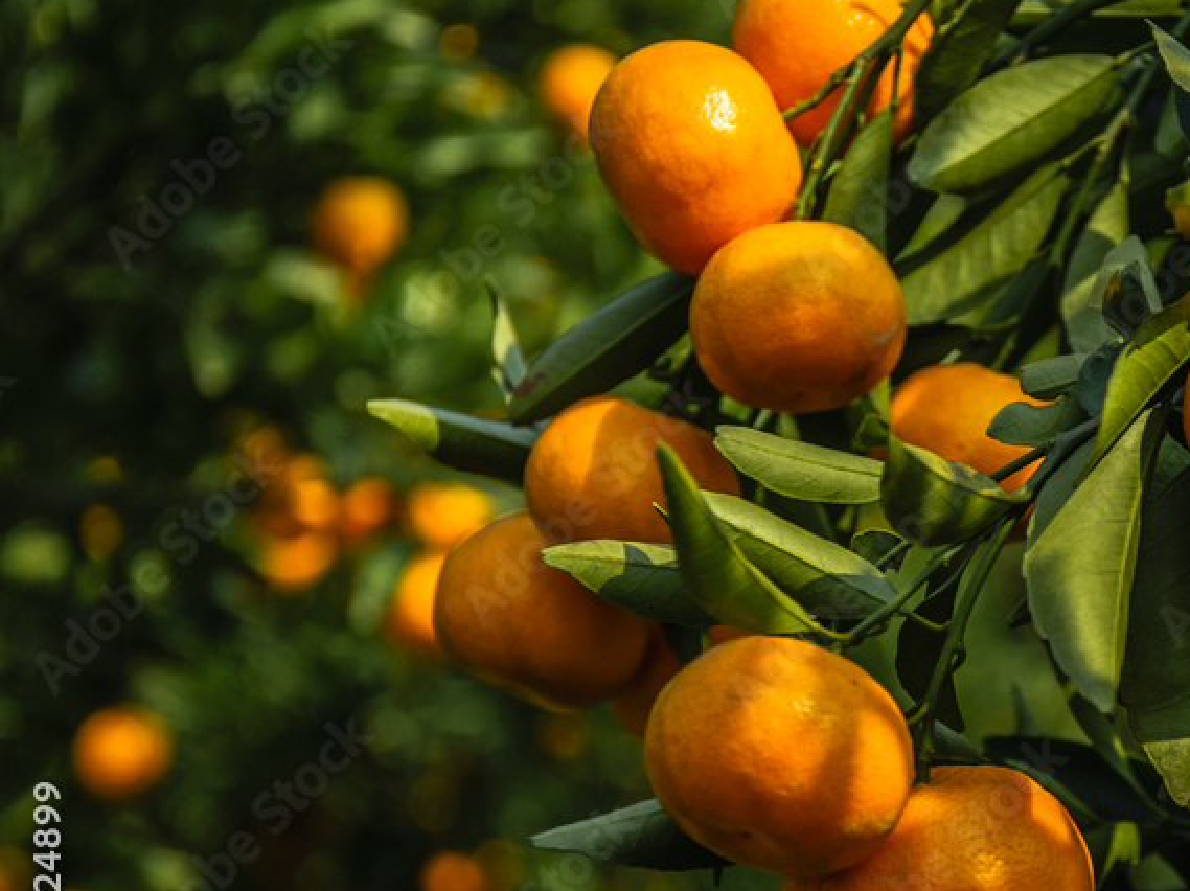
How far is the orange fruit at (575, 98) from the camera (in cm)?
241.0
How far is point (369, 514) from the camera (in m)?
2.383
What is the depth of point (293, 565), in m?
2.381
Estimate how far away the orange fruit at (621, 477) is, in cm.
122.2
